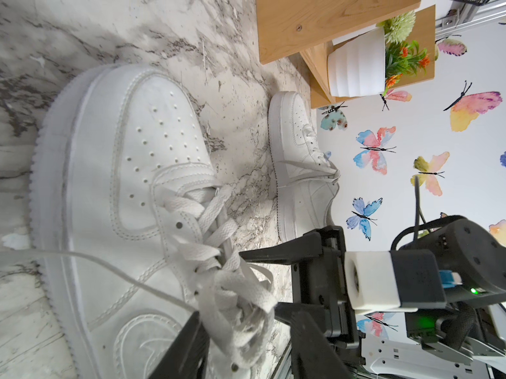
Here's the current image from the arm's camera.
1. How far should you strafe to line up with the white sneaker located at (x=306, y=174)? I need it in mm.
Estimate: 101 mm to the right.
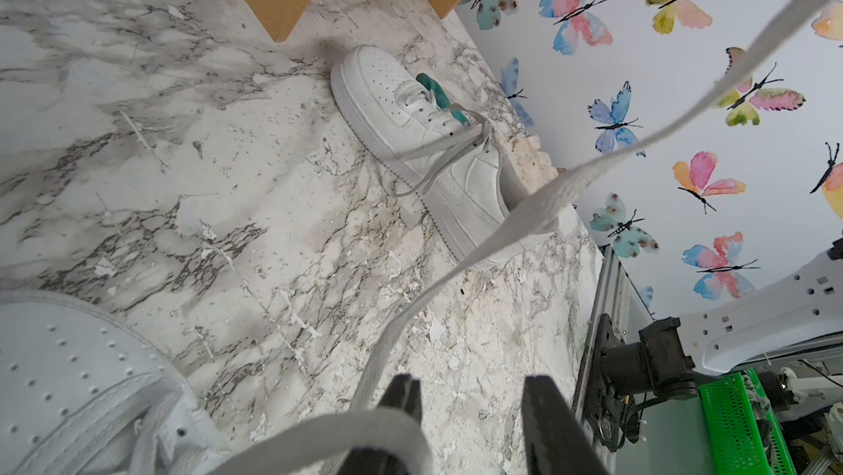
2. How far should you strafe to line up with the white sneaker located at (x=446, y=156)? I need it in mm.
Estimate: 25 mm to the left.
